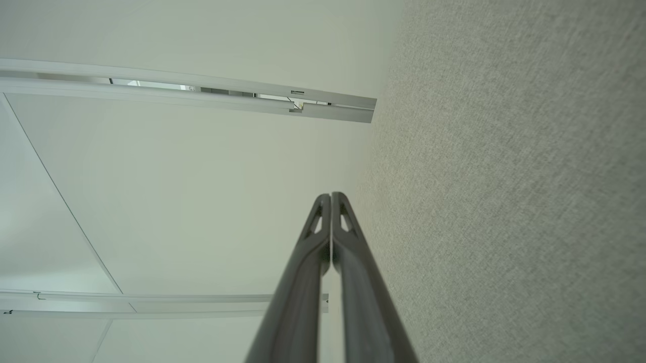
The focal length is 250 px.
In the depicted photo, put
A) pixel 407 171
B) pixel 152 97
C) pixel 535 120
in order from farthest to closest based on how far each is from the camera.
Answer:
pixel 152 97 → pixel 407 171 → pixel 535 120

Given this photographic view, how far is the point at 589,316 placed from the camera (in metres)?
0.106

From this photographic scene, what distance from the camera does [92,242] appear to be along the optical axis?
2.962ft

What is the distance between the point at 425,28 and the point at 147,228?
3.510ft

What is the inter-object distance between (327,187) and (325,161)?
0.336 ft

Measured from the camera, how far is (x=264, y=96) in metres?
0.681

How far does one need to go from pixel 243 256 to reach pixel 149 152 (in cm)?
55.3

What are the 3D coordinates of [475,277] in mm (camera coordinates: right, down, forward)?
(106, 66, 169)

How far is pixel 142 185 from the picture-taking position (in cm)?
82.5

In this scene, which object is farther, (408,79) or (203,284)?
(203,284)

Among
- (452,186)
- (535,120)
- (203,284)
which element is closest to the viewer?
(535,120)

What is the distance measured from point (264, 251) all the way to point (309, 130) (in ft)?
1.916

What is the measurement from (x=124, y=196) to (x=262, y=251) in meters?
0.535

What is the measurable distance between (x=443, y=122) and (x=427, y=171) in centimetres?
4.6

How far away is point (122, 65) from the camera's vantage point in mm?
613

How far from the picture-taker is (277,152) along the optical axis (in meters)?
0.784

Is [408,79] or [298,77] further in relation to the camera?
[298,77]

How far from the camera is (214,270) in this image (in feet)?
3.653

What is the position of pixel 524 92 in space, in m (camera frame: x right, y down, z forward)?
(0.118, -0.052, 0.141)

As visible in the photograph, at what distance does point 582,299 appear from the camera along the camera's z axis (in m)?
0.110

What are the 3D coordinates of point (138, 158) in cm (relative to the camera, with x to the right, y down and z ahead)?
(-57.2, -7.1, 76.6)

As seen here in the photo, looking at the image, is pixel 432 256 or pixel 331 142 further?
pixel 331 142

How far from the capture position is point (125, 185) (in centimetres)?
82.1
